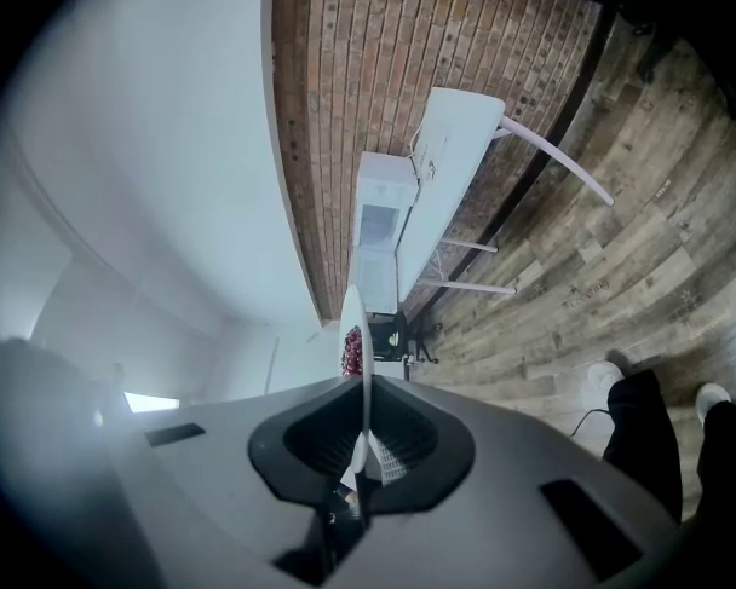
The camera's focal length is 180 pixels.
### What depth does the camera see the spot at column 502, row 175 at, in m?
It's 0.781 m away.

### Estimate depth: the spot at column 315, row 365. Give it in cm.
Around 257.8 cm.

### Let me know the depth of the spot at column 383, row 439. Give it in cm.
Its depth is about 8.9 cm.

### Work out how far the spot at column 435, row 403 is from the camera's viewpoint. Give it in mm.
About 70 mm.

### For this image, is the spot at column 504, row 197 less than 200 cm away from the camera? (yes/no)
yes

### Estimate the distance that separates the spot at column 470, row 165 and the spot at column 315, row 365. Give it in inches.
Looks like 110.9 in.

